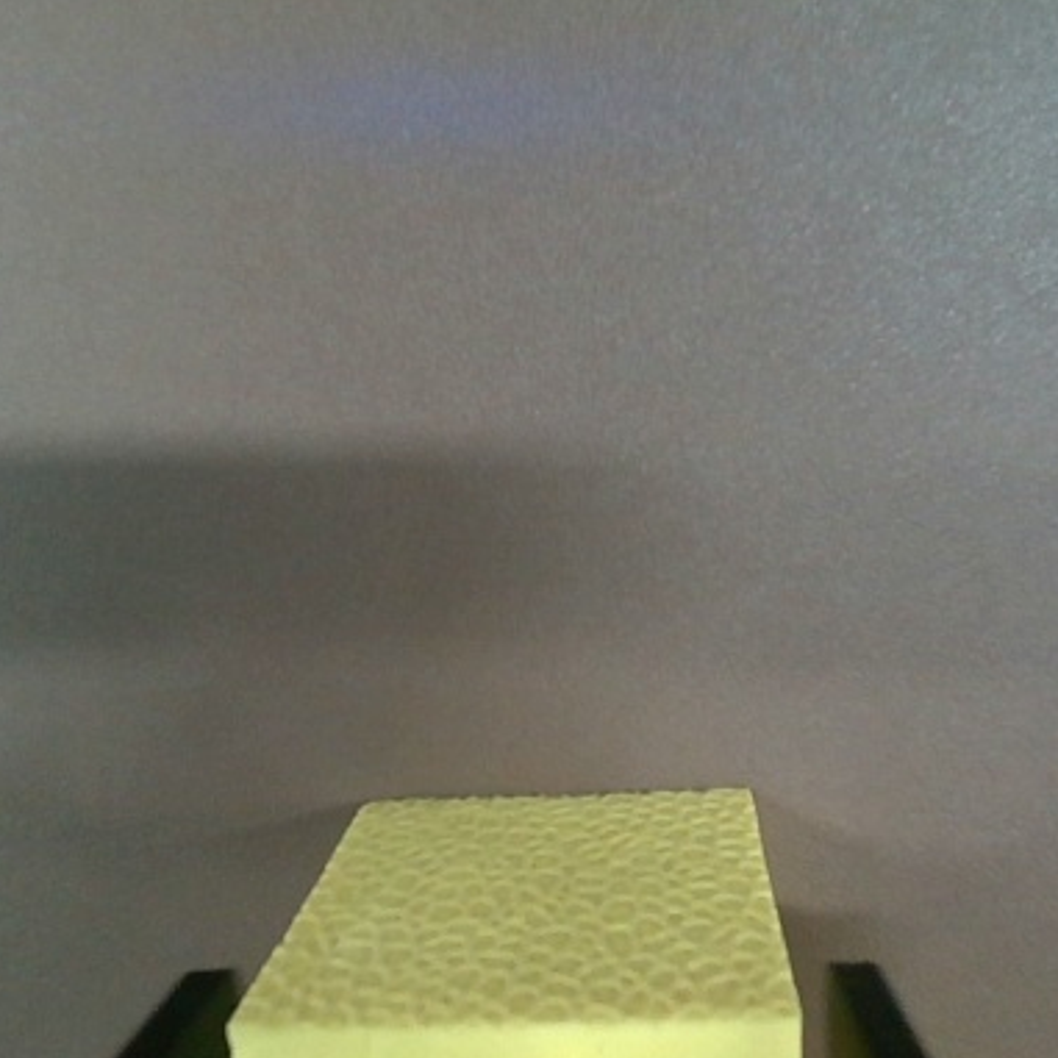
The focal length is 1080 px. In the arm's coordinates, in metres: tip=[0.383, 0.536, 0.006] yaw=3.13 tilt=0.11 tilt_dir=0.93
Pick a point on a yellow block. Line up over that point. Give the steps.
Yellow block: at (520, 1028)
Where the gripper would land: (538, 987)
Gap right in the picture ≈ 0.006 m
Gap up in the picture ≈ 0.026 m (measured in the arm's xy plane; from this camera angle, the point appears below the landing spot)
Picture right, in the arm's axes = (cos(yaw), sin(yaw)) = (cos(3.13), sin(3.13)) = (-1.000, 0.012)
Picture up, in the arm's axes = (-sin(yaw), cos(yaw)) = (-0.012, -1.000)
Move = gap right × picture right + gap up × picture up = 0.006 × (-1.000, 0.012) + 0.026 × (-0.012, -1.000) = (-0.006, -0.026) m
Target = tip + move = (0.383, 0.536) + (-0.006, -0.026) = (0.377, 0.510) m
Distance to move = √((-0.006)² + (-0.026)²) = 0.027 m
Lined up to begin with (within 0.02 m)? 0.027 ≥ 0.02, so no
